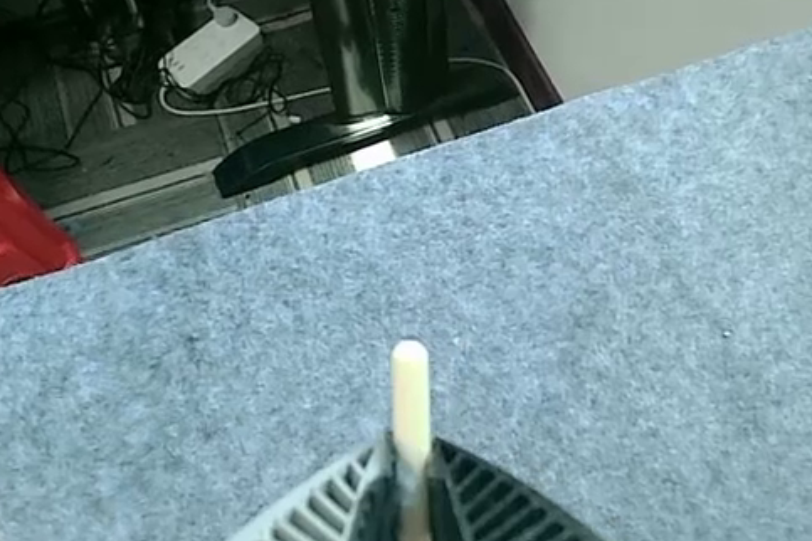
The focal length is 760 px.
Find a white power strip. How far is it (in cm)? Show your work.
Pixel: (227, 42)
Opposite edges: (175, 86), (251, 22)
Apparent size = sqrt((251 - 175)^2 + (86 - 22)^2) = 99 px
Actual size ≈ 16.1 cm
Depth = focal length * actual size / apparent size = 760 * 16.1 / 99 = 123.6 cm
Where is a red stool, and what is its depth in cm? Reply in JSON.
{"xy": [22, 247], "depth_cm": 95.7}
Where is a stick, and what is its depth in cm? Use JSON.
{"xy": [411, 407], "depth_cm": 12.4}
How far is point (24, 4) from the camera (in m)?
1.212
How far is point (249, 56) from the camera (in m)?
1.230
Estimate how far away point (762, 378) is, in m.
0.295
